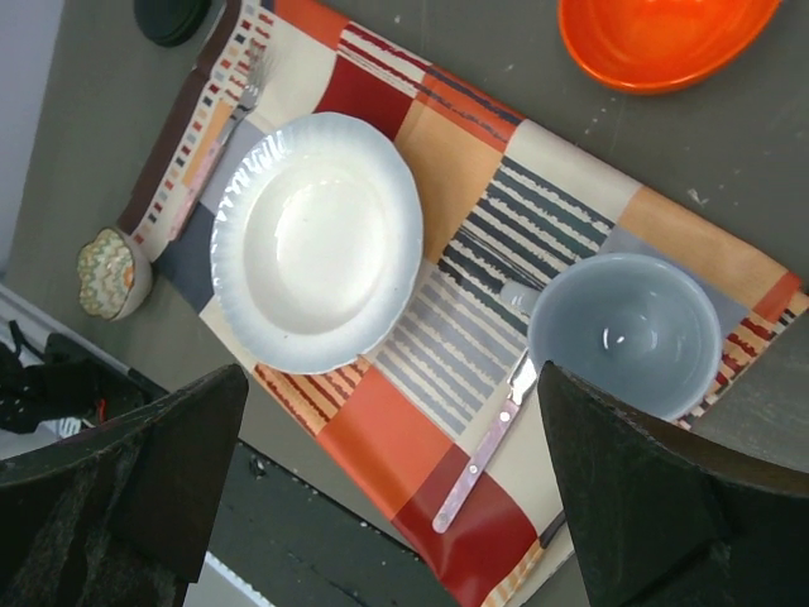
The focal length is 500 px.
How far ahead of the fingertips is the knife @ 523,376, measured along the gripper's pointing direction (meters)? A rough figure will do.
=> Approx. 0.11 m.
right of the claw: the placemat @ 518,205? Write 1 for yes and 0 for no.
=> 1
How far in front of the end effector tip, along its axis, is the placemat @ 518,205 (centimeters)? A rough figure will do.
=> 20 cm forward.
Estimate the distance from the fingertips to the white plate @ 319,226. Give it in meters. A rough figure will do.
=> About 0.30 m from the white plate @ 319,226.
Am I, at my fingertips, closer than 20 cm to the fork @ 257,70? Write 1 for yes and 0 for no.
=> 0
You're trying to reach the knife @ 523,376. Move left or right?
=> Right, I think.
